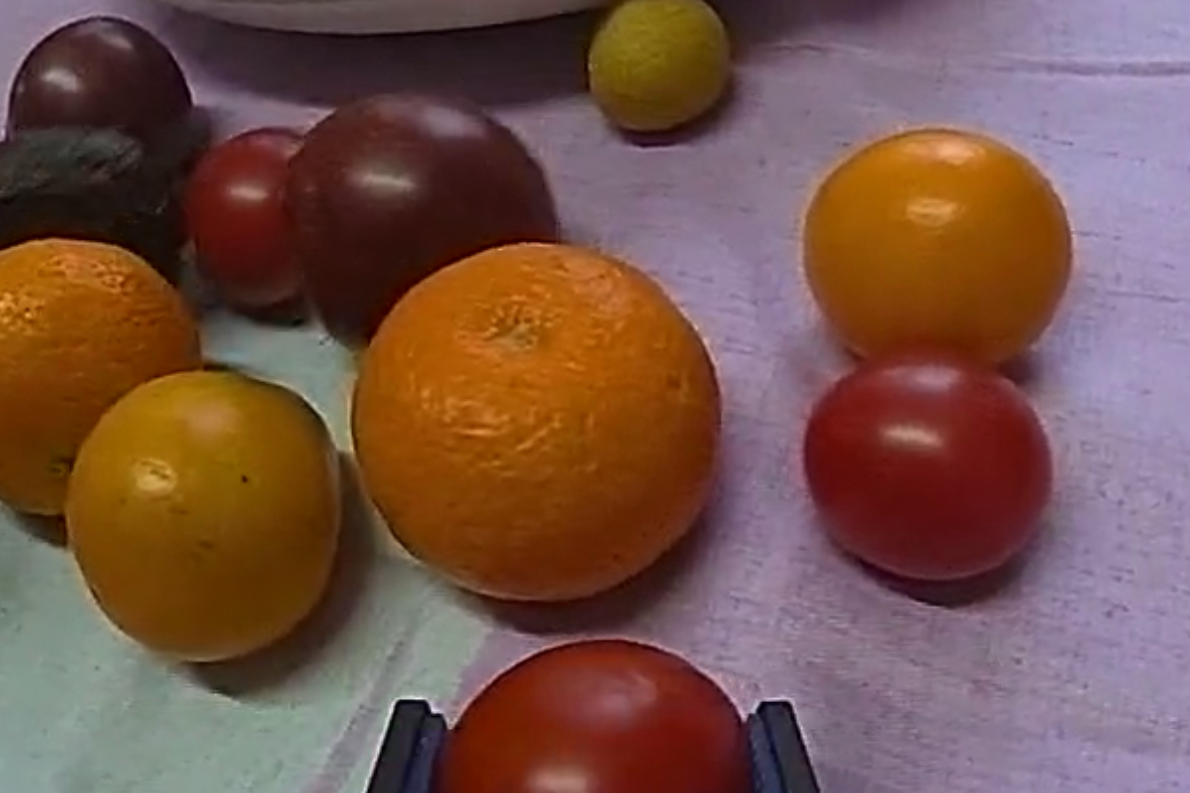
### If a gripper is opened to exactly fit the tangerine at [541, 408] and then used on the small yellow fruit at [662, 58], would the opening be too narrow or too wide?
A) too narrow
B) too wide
B

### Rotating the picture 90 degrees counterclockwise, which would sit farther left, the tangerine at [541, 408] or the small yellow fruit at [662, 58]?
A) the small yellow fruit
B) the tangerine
A

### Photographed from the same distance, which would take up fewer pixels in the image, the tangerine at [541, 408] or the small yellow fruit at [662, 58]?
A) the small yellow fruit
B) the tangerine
A

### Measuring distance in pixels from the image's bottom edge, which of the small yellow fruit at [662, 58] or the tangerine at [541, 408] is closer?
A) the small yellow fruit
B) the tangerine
B

